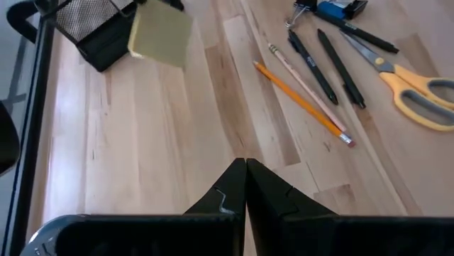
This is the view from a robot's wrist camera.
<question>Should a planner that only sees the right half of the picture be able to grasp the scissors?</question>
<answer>Yes</answer>
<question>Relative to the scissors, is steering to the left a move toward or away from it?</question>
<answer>Away from</answer>
